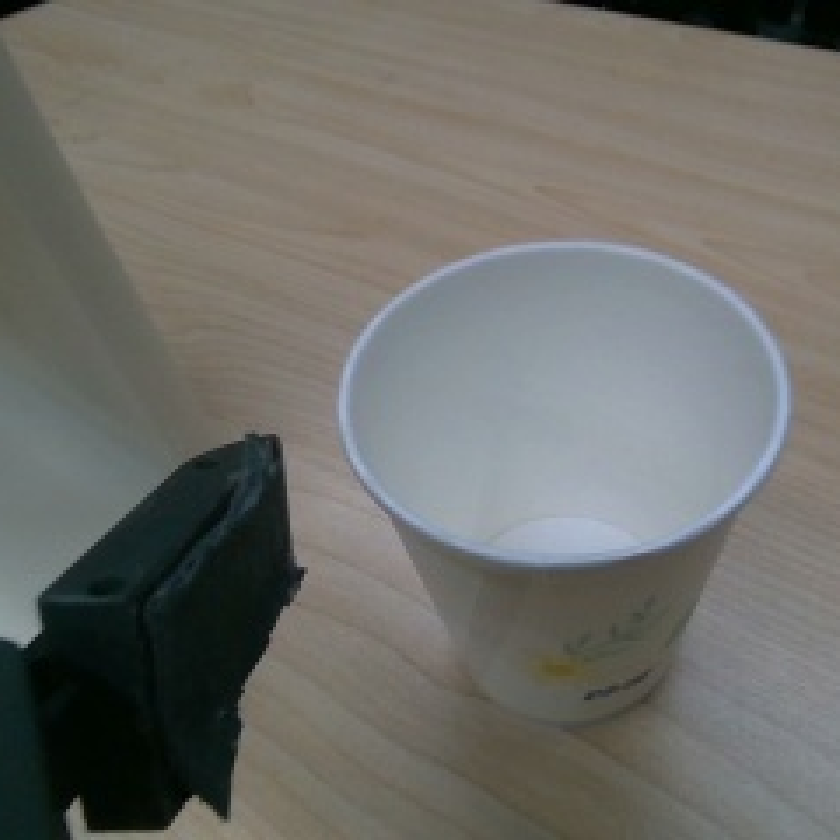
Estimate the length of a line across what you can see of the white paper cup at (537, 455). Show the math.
Real size: about 6.6 cm
Edges: (348, 358), (718, 549)
Apparent size = sqrt((718 - 348)^2 + (549 - 358)^2) = 416 px
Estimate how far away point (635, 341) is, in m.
0.15
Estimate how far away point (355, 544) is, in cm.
20.0
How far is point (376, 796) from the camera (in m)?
0.16
